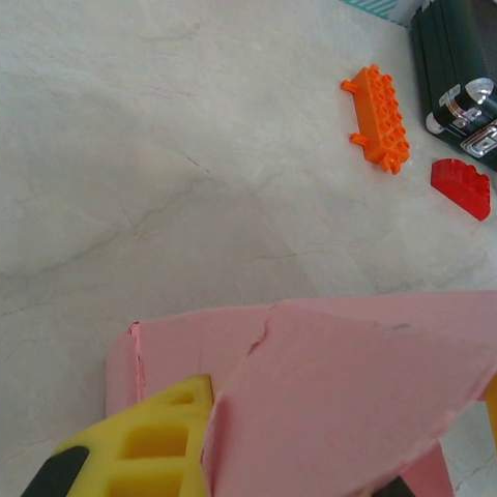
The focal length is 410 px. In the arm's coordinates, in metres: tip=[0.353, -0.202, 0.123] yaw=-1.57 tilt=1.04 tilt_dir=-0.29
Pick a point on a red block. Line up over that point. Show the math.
Red block: at (457, 178)
Spot straight below the gripper: (213, 403)
Error right in the image ~ 0.280 m
Error up in the image ~ 0.218 m
Image right, in the arm's axes = (cos(yaw), sin(yaw)) = (cos(-1.57), sin(-1.57)) = (0.001, -1.000)
Image up, in the arm's axes = (-sin(yaw), cos(yaw)) = (1.000, 0.001)
Move = error right * image right + error up * image up = 0.280 * (0.001, -1.000) + 0.218 * (1.000, 0.001) = (0.218, -0.280) m
Target = tip + move = (0.353, -0.202) + (0.218, -0.280) = (0.571, -0.482) m
Length of the move = sqrt(0.218**2 + (-0.280)**2) = 0.355 m
Lined up to begin with (within 0.02 m)? 0.355 >= 0.02, so no
